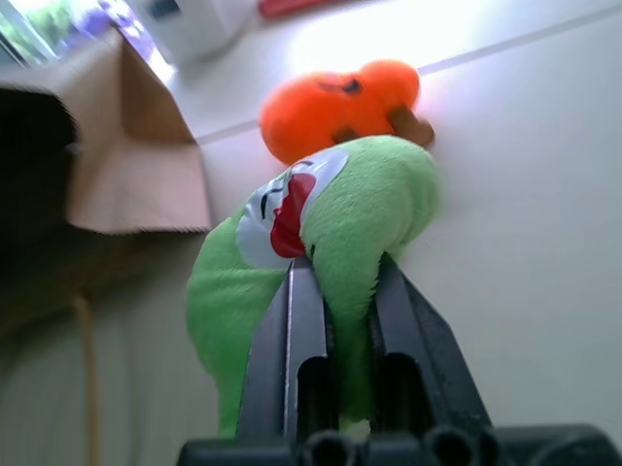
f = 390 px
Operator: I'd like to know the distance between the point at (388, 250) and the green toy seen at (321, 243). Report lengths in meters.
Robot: around 0.017 meters
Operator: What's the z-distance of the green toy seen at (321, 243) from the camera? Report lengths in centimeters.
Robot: around 8.0 centimeters
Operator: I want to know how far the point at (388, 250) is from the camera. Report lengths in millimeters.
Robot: around 87 millimeters
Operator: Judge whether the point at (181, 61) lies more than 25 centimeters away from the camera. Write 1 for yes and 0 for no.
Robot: 1
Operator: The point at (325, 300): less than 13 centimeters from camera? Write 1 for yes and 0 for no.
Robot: 1
